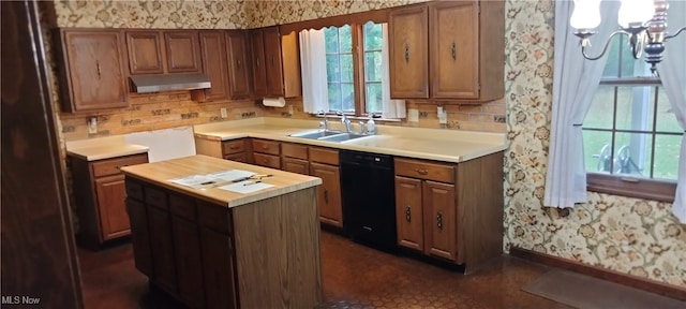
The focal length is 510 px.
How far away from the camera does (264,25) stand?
5707 mm

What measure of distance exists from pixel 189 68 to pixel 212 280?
10.1ft

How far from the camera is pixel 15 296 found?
0.63 metres

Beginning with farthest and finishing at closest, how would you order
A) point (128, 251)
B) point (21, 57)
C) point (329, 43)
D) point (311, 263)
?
point (329, 43) → point (128, 251) → point (311, 263) → point (21, 57)

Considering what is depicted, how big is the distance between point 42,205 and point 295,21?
4906 millimetres

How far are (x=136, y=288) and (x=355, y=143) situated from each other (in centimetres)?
205

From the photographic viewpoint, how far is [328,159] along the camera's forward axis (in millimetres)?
4520

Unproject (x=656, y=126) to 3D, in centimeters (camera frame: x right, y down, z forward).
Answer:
(195, -18, 315)

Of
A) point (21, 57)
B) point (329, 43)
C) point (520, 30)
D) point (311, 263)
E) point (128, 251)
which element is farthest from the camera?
point (329, 43)

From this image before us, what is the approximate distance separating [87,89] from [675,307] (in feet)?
16.1

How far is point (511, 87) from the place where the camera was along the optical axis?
147 inches

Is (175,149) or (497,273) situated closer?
(497,273)

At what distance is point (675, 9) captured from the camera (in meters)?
2.84

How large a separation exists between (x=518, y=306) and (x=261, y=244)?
65.3 inches

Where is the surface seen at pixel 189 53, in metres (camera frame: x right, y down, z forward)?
(-1.62, -1.07, 5.34)

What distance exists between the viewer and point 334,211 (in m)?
4.61

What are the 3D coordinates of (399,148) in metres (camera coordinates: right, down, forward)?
(0.44, -0.05, 3.96)

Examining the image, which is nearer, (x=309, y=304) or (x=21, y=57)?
(x=21, y=57)

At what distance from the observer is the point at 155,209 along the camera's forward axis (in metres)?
3.30

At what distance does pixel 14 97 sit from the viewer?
60 centimetres

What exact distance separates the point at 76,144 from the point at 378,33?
3.08m

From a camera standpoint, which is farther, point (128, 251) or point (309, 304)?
point (128, 251)

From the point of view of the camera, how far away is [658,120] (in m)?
3.13
